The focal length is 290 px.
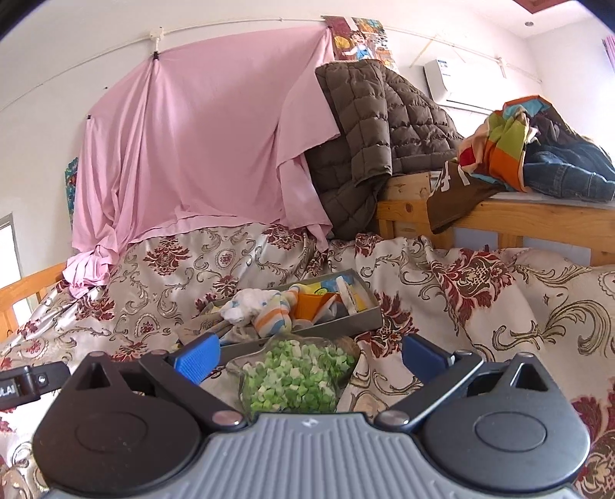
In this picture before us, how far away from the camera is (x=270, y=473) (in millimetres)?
41

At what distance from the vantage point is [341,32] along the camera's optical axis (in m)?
1.18

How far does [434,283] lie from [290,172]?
2.178ft

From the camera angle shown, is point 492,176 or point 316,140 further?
point 316,140

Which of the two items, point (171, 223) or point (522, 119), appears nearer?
point (522, 119)

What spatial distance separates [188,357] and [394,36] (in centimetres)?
197.1

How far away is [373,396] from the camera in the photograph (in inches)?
11.76

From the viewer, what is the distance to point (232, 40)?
3.536 feet

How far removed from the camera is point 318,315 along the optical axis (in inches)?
17.42

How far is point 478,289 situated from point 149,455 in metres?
0.39

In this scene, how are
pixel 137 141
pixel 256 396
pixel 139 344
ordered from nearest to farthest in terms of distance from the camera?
pixel 256 396 → pixel 139 344 → pixel 137 141

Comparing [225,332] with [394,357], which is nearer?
[394,357]

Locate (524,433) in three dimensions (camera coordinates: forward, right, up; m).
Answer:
(0.041, 0.046, -0.036)

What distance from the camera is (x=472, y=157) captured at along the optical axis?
18.75 inches

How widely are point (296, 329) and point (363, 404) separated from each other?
0.18 meters

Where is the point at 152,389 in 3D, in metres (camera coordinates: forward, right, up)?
(0.076, -0.051, -0.040)

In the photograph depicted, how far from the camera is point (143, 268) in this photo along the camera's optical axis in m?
0.75

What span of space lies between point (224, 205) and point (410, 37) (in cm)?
160.0

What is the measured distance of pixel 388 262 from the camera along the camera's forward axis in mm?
588

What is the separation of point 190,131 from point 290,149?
519 millimetres

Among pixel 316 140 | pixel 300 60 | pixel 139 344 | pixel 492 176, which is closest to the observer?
pixel 492 176

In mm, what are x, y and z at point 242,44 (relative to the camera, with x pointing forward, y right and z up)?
(1093, -351, 1134)

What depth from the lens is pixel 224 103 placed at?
1106 mm
